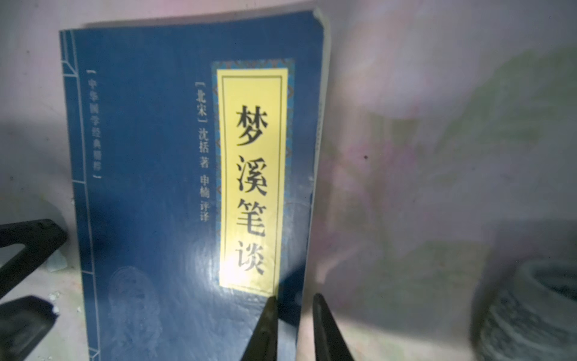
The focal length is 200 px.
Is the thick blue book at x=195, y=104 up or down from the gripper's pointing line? up
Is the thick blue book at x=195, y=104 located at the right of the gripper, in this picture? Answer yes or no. no
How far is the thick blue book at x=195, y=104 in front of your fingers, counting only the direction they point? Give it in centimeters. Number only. 2.7
